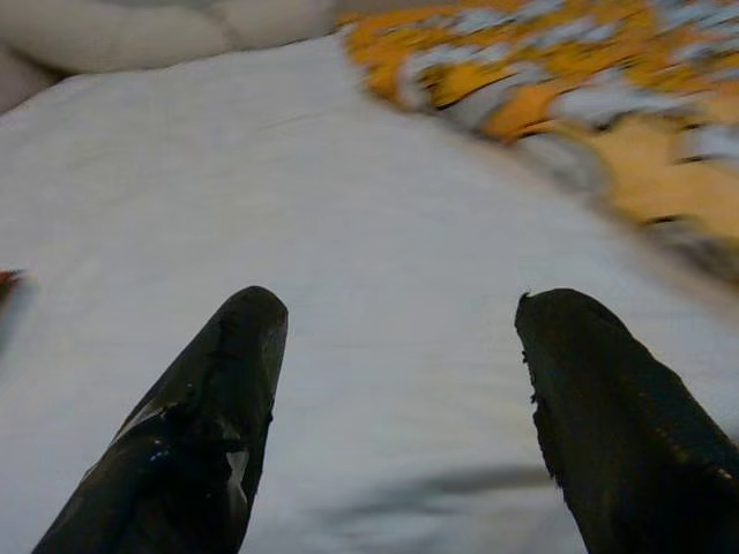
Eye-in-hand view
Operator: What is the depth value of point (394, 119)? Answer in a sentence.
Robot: The distance from the camera to point (394, 119) is 0.673 meters.
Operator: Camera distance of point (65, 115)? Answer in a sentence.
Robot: In camera coordinates, point (65, 115) has a depth of 0.891 meters.
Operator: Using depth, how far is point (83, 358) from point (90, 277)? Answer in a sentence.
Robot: The estimated distance from point (90, 277) to point (83, 358) is 0.113 meters.
